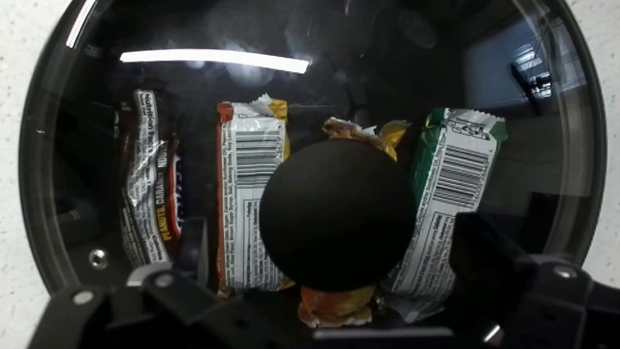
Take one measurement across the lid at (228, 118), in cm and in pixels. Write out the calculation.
Real size ≈ 26.9 cm
Edges: (22, 129), (601, 99)
Size in pixels = √((601 - 22)² + (129 - 99)²) = 580 px
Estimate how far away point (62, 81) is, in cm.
21.5
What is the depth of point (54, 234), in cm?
23.0
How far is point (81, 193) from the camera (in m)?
0.250
